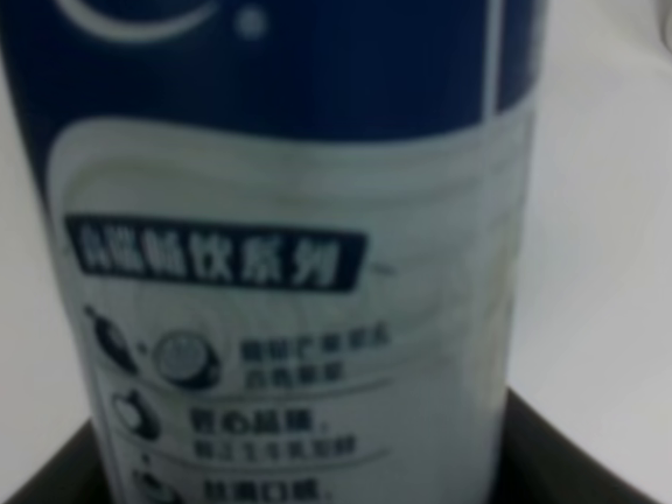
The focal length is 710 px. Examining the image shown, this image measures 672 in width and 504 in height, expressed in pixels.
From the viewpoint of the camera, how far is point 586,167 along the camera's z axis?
0.30 metres

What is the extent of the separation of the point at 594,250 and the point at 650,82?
82mm

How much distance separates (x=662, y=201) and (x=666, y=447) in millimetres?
99

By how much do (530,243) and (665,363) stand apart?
6.8cm

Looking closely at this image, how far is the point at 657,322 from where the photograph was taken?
281 millimetres

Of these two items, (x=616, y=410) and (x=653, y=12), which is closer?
(x=616, y=410)

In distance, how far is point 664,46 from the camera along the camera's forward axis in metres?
0.31

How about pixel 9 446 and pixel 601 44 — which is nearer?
pixel 9 446

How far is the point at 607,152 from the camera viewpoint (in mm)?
303

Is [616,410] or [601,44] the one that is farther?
[601,44]

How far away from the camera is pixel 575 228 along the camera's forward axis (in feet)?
0.96

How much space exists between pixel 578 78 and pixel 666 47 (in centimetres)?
3.8

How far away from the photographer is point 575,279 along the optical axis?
0.28 meters

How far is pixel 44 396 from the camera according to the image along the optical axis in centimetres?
26.3

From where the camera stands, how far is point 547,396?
0.886 feet

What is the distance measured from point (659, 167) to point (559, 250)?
0.06 m

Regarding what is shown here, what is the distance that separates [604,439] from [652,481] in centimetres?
2.2

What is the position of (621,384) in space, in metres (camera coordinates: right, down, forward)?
(0.108, 0.050, 0.272)

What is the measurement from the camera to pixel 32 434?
0.848 feet

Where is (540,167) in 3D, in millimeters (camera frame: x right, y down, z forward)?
(84, -35, 296)

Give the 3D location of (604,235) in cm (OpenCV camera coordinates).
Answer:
(10.9, -0.7, 29.1)
